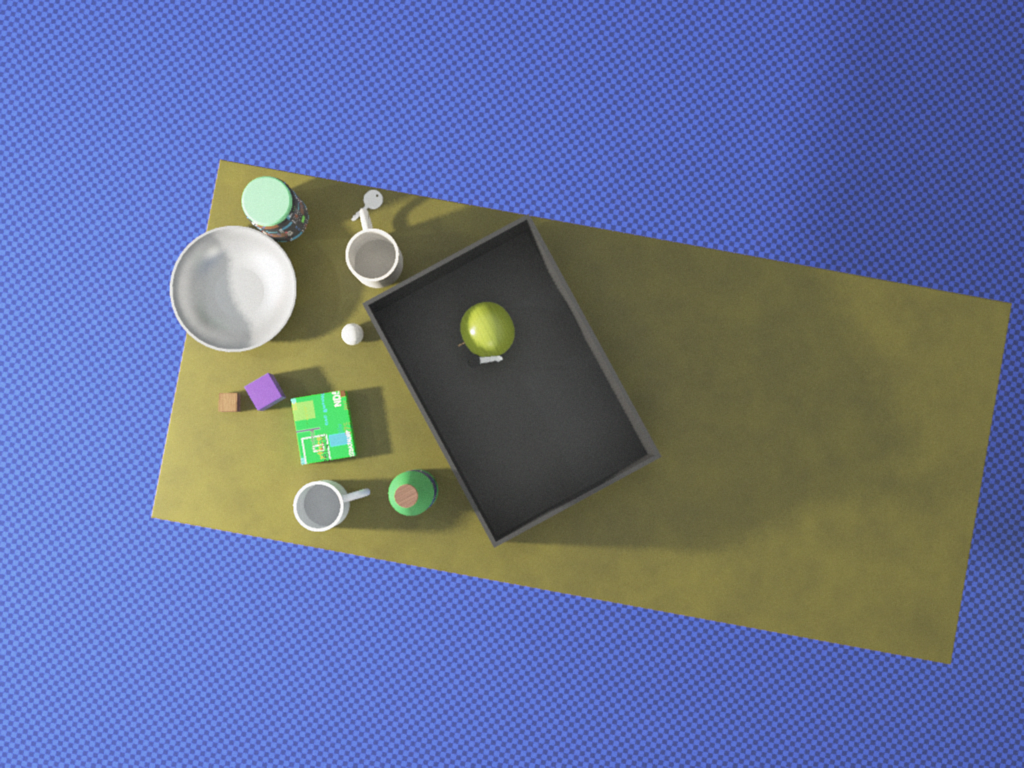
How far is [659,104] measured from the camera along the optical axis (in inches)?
114.04

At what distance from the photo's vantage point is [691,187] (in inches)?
113.78

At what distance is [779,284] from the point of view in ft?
6.828

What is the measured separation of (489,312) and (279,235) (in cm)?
31.6

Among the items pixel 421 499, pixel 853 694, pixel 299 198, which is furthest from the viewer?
pixel 853 694

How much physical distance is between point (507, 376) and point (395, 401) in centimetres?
16.7

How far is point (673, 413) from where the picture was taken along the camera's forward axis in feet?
6.804

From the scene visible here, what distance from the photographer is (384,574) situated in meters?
2.859

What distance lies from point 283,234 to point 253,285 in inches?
4.22

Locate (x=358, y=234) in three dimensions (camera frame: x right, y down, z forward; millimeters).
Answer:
(-214, -209, 1995)

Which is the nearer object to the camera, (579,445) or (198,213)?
(579,445)

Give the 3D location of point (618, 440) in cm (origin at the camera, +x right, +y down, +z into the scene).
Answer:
(15.4, 8.2, 206.9)

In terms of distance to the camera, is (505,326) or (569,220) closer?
(505,326)

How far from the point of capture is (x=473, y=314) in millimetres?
2008

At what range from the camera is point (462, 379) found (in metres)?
2.073

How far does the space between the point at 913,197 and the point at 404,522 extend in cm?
139.4

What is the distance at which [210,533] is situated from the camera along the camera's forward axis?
2863mm
